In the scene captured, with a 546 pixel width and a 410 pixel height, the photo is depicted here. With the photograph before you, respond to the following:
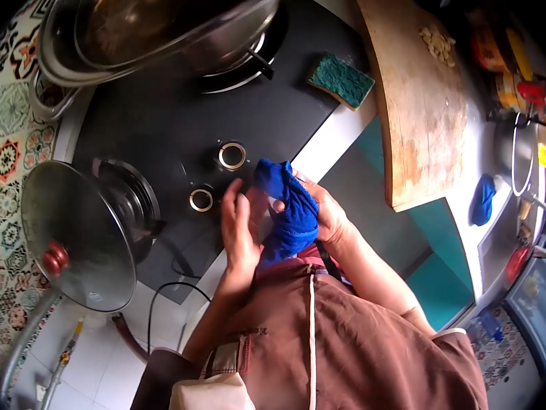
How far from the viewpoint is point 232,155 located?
31.6cm

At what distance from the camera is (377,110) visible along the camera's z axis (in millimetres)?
329

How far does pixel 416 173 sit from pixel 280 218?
11.65 inches

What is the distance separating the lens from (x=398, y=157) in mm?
330

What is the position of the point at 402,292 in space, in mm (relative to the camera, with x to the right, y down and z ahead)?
(210, 135, 269)

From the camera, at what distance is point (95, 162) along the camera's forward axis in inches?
10.63

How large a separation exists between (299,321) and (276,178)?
19.1 centimetres

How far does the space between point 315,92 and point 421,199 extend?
0.306 meters

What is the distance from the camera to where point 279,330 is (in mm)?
189

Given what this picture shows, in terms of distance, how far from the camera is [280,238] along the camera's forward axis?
29.7 cm

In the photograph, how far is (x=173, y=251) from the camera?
0.572m

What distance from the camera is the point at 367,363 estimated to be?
0.138m

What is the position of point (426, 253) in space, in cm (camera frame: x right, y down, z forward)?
(119.6, 35.0, 127.9)

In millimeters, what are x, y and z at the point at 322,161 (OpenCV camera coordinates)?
(91, -81, 374)

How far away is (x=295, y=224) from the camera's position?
0.286m
